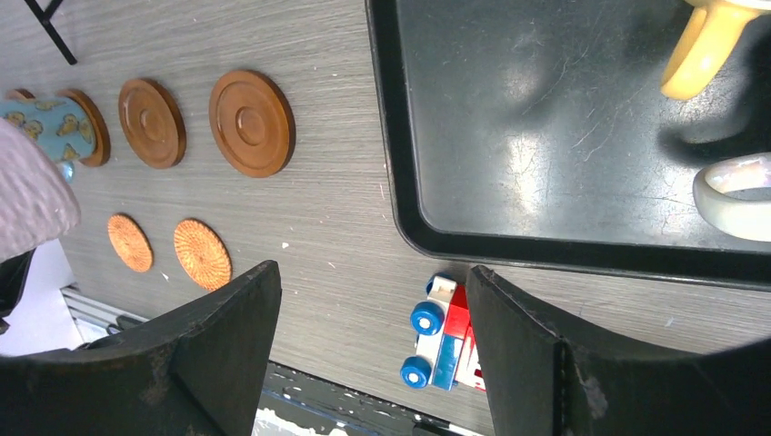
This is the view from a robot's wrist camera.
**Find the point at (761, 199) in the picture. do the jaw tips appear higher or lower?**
Lower

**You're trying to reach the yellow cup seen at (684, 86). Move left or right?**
Right

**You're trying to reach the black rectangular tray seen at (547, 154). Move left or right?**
Right

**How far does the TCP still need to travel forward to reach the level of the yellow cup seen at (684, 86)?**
Approx. 71 mm

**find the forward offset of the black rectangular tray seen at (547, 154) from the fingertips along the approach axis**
Approx. 142 mm

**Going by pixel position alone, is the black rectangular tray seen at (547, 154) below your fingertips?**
No

